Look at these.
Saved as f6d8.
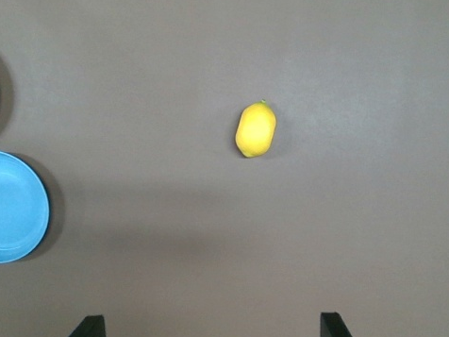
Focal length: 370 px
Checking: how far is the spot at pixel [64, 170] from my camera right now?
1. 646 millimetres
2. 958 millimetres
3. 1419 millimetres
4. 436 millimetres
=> 1. 646 millimetres
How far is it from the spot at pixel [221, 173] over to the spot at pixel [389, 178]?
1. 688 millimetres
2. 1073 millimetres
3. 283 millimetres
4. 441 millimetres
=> 3. 283 millimetres
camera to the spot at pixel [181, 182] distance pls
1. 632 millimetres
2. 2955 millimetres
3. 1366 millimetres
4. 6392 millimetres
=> 1. 632 millimetres
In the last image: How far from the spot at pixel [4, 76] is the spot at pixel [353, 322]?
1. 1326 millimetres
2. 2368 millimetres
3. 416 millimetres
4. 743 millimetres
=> 4. 743 millimetres
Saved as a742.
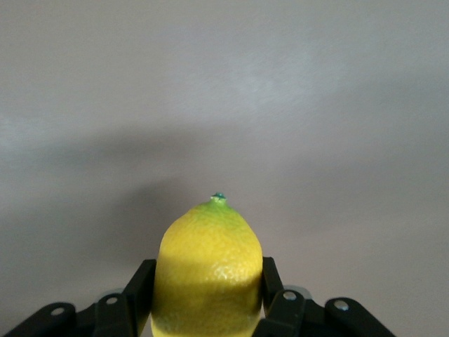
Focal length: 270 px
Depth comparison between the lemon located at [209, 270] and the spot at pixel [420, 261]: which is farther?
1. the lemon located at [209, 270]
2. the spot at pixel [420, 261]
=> 2. the spot at pixel [420, 261]
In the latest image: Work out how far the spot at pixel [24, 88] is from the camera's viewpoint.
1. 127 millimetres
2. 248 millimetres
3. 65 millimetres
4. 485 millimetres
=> 2. 248 millimetres
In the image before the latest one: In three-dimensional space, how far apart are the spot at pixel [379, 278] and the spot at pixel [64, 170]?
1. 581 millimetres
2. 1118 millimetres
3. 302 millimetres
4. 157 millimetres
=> 1. 581 millimetres
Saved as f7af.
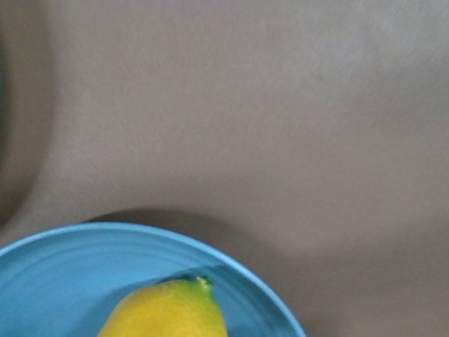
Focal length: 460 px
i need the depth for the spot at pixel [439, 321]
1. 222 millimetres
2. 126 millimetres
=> 1. 222 millimetres
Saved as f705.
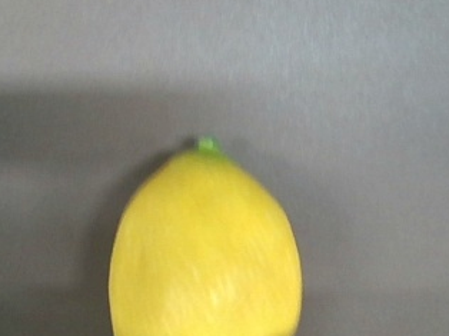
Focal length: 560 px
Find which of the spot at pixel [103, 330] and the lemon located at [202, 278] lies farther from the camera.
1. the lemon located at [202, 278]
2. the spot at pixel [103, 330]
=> 2. the spot at pixel [103, 330]
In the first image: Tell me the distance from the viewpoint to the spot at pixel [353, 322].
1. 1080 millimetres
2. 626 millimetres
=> 2. 626 millimetres
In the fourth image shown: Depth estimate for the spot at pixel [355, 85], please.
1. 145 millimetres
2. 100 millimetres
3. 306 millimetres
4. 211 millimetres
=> 4. 211 millimetres
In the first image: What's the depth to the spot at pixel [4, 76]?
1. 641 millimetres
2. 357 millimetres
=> 1. 641 millimetres
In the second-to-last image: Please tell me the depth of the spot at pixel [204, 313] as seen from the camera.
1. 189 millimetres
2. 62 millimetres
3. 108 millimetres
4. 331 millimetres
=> 1. 189 millimetres
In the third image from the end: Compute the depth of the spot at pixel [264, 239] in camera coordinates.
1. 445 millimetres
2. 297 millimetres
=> 2. 297 millimetres
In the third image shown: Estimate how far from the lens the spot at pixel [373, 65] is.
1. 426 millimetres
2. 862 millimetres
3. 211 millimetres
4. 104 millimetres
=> 3. 211 millimetres
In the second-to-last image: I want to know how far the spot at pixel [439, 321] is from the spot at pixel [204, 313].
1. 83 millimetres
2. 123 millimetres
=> 2. 123 millimetres
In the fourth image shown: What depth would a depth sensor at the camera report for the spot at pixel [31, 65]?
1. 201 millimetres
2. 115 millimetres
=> 1. 201 millimetres
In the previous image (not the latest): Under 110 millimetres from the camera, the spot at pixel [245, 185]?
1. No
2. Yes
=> 1. No
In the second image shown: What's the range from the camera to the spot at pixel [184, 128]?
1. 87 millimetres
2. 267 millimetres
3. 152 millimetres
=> 2. 267 millimetres
